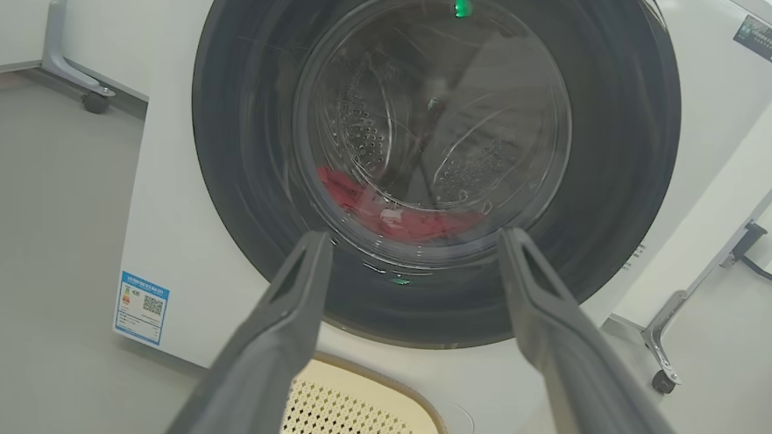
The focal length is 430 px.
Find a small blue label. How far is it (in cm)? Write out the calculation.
Location: (143, 298)
Opposite edges: (117, 303), (164, 312)
Span in the image = √((164 - 117)² + (312 - 303)²) = 48 px
Real span ≈ 6.5 cm
Depth = focal length · real span / span in the image = 430 · 6.5 / 48 = 58.2 cm
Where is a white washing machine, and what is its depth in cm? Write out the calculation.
Location: (485, 41)
Opposite edges: (155, 68), (710, 179)
Span in the image = √((710 - 155)² + (179 - 68)²) = 566 px
Real span ≈ 58.6 cm
Depth = focal length · real span / span in the image = 430 · 58.6 / 566 = 44.5 cm
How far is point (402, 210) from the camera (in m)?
0.526
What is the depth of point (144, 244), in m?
0.517
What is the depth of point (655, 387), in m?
1.051
